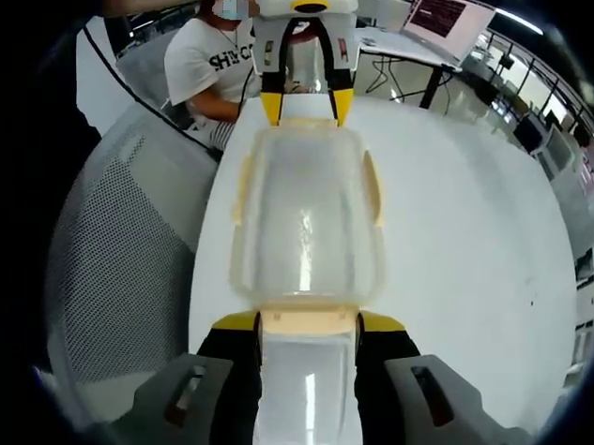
Which of the two, point (363, 74) or the white table at (466, 232), is further from the camera? Answer in a sentence. -> Point (363, 74) is further away.
Would point (223, 278) be farther from the viewpoint than point (188, 255)? -> No.
I'd like to know which is nearer the camera: point (452, 157) or point (441, 243). Answer in a sentence. -> It looks like point (441, 243) is nearer.
Point (441, 206) and point (294, 385): which is further from the camera? Answer in a sentence. -> My answer is point (441, 206).
What is the true 3D distance from the white table at (466, 232) to point (452, 157), in cm? A rough figure will do. Tell me briefly. -> Best guess: 17 cm.
